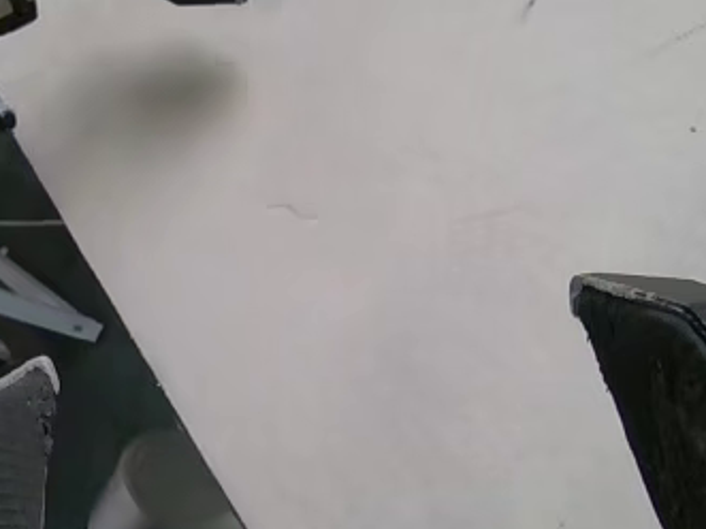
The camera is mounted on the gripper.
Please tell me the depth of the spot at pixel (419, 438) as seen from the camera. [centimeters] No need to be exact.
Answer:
18 centimeters
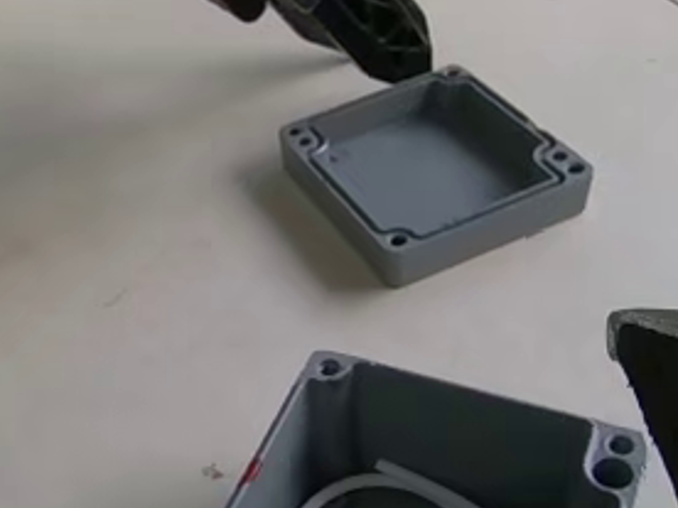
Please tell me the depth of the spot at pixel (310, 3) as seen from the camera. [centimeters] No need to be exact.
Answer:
33 centimeters
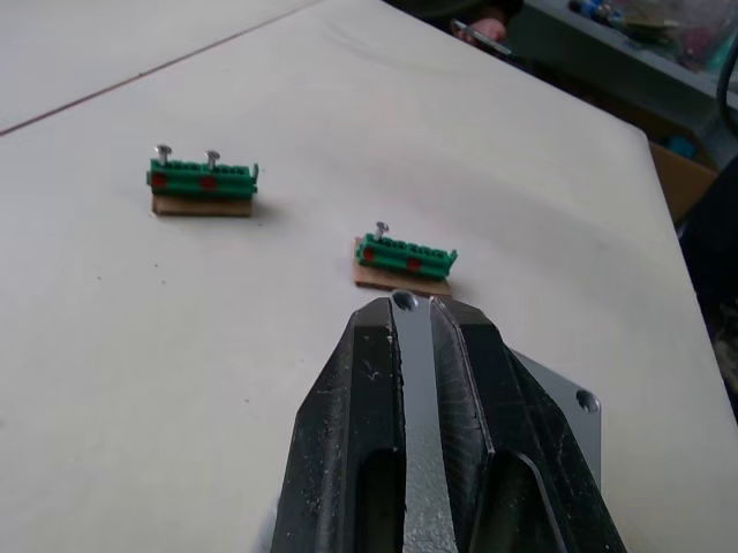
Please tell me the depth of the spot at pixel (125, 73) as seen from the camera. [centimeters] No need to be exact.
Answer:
27 centimeters
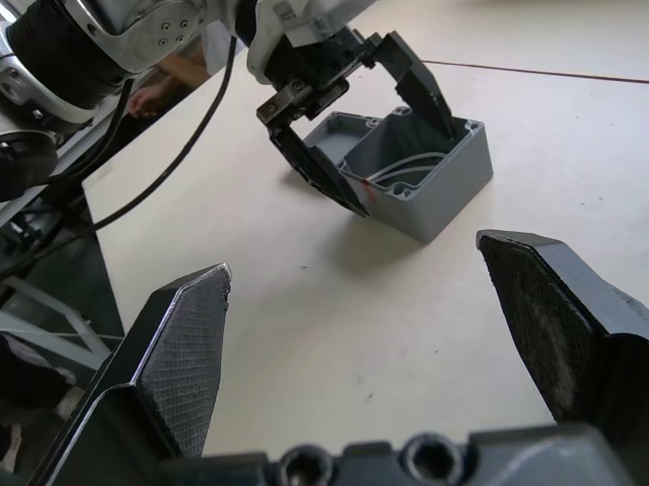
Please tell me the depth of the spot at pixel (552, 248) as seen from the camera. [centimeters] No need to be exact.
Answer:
8 centimeters
